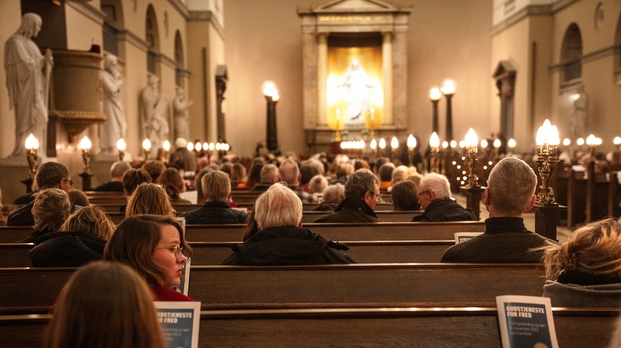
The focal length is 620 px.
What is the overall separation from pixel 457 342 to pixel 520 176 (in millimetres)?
1325

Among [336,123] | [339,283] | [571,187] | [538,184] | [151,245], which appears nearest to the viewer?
[151,245]

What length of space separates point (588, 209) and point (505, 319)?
7.69 metres

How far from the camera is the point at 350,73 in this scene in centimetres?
2358

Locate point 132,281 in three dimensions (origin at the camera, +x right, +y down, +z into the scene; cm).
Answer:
(-35, 21, 121)

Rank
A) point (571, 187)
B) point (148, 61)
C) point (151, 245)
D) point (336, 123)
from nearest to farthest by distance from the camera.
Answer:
1. point (151, 245)
2. point (571, 187)
3. point (148, 61)
4. point (336, 123)

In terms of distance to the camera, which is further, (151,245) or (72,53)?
(72,53)

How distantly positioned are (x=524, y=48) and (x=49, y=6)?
15542mm

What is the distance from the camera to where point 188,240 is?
15.9 feet

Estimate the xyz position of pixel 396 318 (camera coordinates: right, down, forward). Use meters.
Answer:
(0.33, 0.56, 2.39)

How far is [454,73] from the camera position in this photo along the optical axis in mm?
25234

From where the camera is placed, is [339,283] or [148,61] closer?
[339,283]

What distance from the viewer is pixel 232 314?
237 cm

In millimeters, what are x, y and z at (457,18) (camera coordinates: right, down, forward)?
(6000, -6357, 25266)

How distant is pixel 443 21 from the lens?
25.2 metres

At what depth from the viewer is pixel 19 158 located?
898 centimetres

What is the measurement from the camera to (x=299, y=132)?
2528cm

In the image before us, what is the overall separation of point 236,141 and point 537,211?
2151 centimetres

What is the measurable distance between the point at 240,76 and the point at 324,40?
4.47 m

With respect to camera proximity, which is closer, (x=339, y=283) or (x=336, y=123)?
(x=339, y=283)

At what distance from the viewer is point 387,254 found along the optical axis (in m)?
4.22

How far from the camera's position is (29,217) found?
205 inches

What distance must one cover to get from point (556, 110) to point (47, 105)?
15905 mm
